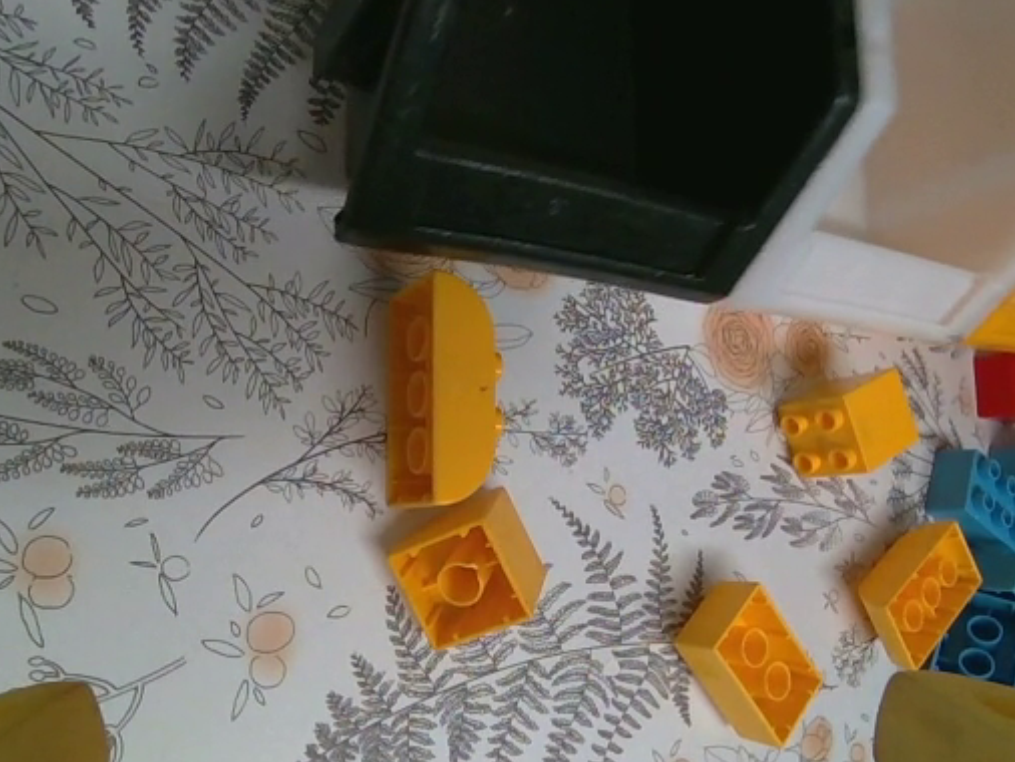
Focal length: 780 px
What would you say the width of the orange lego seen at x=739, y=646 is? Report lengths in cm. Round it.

It measures about 4cm.

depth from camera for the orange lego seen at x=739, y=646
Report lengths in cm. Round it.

The depth is 26cm.

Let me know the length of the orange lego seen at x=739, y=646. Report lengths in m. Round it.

I make the orange lego seen at x=739, y=646 about 0.05m.

